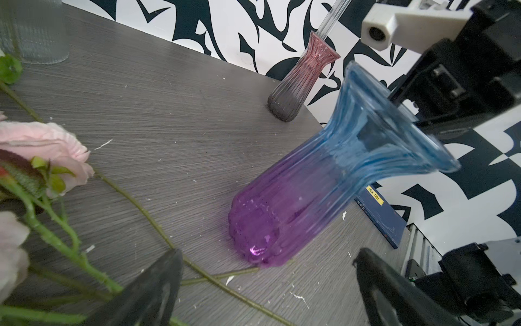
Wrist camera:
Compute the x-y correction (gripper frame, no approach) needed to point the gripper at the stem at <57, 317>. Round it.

6 inches to the left, then 3 inches down

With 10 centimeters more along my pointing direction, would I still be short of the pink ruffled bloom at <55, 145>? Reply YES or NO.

NO

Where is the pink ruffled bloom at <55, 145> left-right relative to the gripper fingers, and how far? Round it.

7 inches to the left

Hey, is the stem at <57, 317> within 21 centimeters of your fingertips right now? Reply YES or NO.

YES

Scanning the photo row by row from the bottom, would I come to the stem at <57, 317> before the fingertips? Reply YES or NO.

YES

